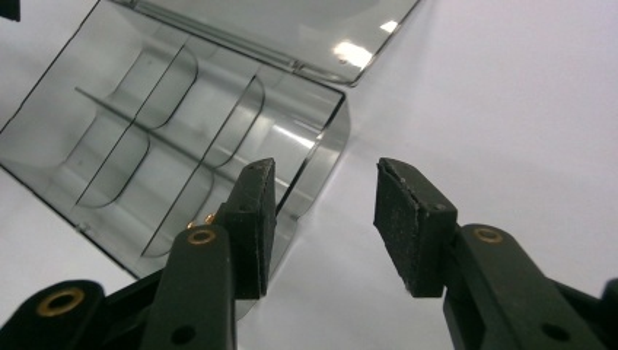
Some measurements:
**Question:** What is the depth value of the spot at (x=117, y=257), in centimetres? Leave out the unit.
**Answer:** 14.8

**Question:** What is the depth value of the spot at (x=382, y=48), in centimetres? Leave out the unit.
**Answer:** 19.9

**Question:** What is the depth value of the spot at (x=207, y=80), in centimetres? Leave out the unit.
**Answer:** 21.9

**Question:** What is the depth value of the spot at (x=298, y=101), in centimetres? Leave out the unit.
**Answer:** 19.9

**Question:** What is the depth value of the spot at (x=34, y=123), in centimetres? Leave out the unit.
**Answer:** 20.0

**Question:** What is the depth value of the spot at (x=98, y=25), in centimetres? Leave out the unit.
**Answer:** 20.6

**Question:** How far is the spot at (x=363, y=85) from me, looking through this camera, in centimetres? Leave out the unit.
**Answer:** 19.5

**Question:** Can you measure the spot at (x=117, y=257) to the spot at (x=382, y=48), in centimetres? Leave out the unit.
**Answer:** 18.8

